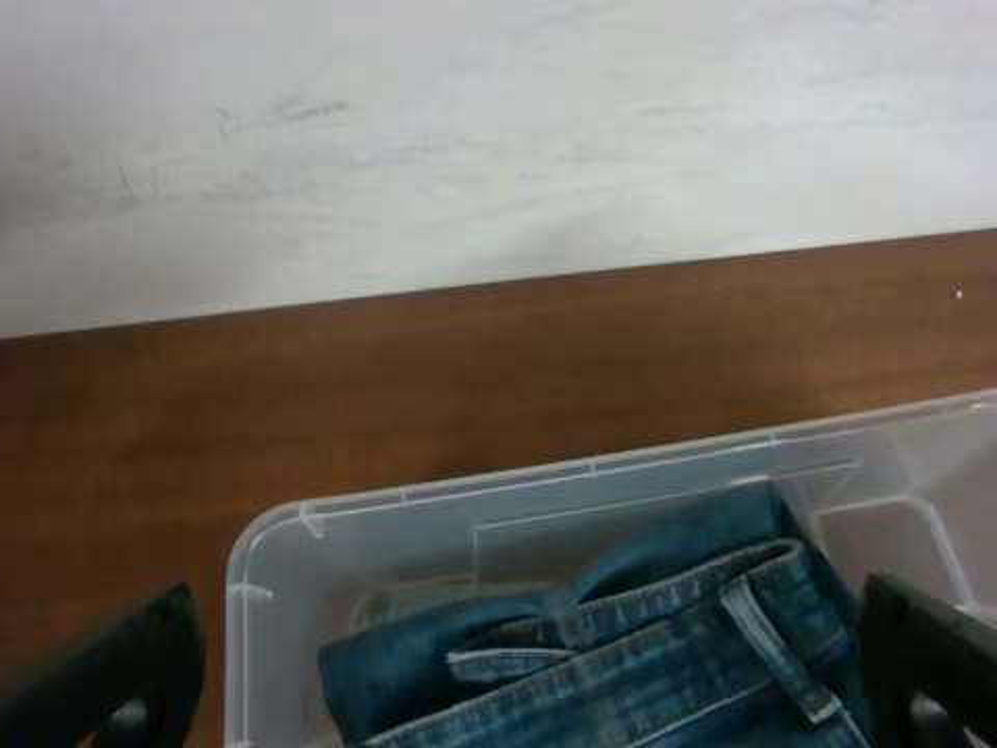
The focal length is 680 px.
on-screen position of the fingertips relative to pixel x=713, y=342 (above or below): below
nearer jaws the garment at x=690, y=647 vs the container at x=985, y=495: garment
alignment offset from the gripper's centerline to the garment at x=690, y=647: 6.7 cm to the right; 15.2 cm down
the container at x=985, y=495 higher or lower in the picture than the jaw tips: higher
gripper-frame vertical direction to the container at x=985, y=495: down
